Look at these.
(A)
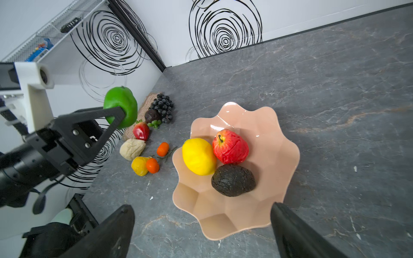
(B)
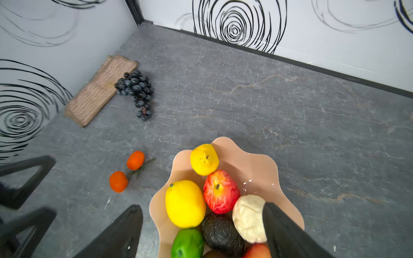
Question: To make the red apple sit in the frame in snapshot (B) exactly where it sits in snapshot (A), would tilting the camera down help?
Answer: yes

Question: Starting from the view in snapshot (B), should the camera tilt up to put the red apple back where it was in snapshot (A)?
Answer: no

